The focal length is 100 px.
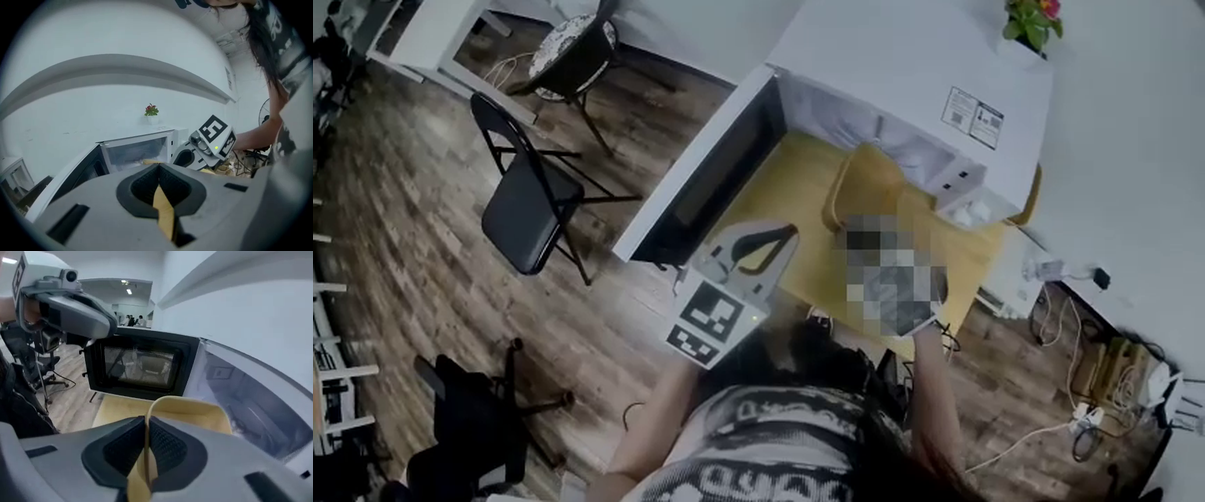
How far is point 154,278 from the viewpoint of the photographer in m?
2.15

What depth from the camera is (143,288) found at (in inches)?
138.84

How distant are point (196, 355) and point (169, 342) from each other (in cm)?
8.9

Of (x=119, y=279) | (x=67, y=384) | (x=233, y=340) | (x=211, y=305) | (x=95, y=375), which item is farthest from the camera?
(x=119, y=279)

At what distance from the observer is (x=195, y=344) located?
0.878ft

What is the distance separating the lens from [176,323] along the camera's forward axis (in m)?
1.42

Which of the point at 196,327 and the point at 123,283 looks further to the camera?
the point at 123,283

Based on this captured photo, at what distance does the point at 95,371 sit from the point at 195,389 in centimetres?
35.3

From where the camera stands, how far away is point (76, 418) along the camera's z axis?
0.88 m

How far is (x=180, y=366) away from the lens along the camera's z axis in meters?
0.30

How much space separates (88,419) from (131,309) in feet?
15.82

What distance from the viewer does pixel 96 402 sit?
1127 mm

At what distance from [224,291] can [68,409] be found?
6.121 feet

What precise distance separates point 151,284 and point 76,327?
11.274 feet

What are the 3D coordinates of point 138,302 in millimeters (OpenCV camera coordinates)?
(-810, -3420, 3892)

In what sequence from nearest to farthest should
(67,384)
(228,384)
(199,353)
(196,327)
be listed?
1. (199,353)
2. (228,384)
3. (196,327)
4. (67,384)

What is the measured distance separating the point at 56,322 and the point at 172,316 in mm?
1887

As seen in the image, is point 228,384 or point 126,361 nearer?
point 126,361

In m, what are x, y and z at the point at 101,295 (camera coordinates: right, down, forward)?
(-2.553, -3.875, 3.492)

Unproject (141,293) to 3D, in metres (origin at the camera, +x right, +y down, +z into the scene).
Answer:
(-0.596, -3.779, 3.667)

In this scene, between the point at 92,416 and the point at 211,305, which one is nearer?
the point at 211,305

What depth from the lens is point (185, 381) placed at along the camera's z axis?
329mm

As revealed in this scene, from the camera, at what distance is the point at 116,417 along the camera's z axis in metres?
0.29
